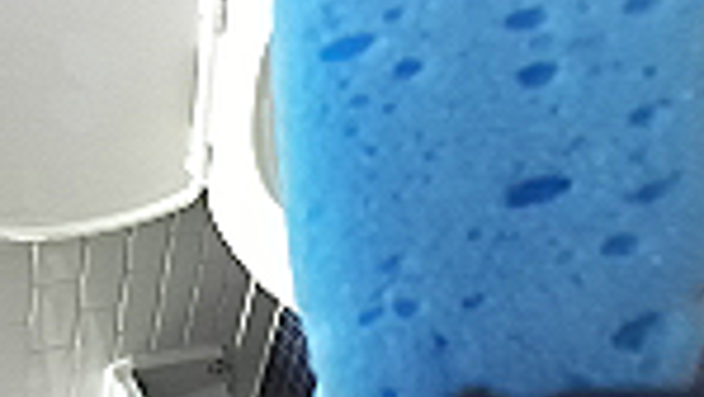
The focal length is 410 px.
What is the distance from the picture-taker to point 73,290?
78.9 cm

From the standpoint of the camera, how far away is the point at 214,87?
488mm

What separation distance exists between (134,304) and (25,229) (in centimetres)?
52.4

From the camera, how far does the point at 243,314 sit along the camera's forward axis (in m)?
1.13

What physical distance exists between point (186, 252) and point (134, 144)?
0.51 metres

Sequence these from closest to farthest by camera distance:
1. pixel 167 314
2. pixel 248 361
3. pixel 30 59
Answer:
1. pixel 30 59
2. pixel 167 314
3. pixel 248 361

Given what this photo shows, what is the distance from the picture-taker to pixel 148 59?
46.5cm

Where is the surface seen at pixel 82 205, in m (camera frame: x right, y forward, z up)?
(-0.304, 0.457, -0.008)

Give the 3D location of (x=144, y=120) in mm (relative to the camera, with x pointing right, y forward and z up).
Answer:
(-243, 475, 91)

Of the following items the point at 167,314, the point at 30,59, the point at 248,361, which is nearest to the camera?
the point at 30,59

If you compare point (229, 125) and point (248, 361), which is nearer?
point (229, 125)

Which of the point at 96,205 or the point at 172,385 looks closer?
the point at 96,205

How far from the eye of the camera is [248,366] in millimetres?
1218

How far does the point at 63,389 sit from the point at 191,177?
69.0cm

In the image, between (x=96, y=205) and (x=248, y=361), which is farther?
(x=248, y=361)

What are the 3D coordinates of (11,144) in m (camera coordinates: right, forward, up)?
(-0.352, 0.416, 0.056)

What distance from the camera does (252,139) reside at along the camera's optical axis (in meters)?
0.45

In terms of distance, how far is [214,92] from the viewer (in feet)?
1.60

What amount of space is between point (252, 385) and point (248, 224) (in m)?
1.02

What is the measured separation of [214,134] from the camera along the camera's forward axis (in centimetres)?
49.4

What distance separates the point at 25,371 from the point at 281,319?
59.5cm

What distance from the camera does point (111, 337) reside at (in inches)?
34.78

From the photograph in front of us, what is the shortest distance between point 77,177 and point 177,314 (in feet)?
2.03
